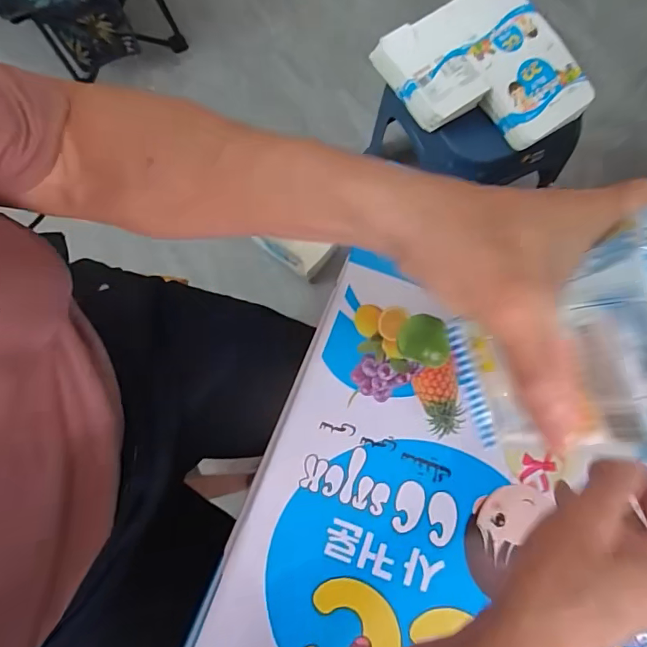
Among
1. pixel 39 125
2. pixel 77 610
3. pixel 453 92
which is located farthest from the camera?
pixel 453 92

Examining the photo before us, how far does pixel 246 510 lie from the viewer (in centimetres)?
40.4

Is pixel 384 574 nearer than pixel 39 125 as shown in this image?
No

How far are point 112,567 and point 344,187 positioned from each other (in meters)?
0.412

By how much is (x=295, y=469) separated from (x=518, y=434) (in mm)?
231

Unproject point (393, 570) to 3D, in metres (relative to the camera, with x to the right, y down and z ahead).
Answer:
(0.059, 0.195, 0.383)

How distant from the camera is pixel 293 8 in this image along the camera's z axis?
1.325 m

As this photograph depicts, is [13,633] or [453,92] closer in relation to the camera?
[13,633]

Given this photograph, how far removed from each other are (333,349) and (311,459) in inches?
3.67

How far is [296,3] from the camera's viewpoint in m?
1.317

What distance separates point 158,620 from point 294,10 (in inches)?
59.52

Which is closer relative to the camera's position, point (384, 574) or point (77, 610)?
point (384, 574)

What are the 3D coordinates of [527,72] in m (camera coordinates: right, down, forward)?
(0.318, -0.389, 0.634)

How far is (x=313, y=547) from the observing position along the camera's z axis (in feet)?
1.285

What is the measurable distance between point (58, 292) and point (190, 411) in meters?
0.210

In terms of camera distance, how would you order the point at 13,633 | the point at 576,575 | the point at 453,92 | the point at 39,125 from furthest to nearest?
the point at 453,92
the point at 13,633
the point at 39,125
the point at 576,575

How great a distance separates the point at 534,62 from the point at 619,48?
0.678 meters

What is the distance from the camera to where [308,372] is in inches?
16.26

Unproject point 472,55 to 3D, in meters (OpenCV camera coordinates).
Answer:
(0.230, -0.411, 0.633)

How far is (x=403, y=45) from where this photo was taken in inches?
25.99

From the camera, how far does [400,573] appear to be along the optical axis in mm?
382

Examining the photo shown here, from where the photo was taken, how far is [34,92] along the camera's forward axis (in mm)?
251

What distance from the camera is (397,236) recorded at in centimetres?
20.2
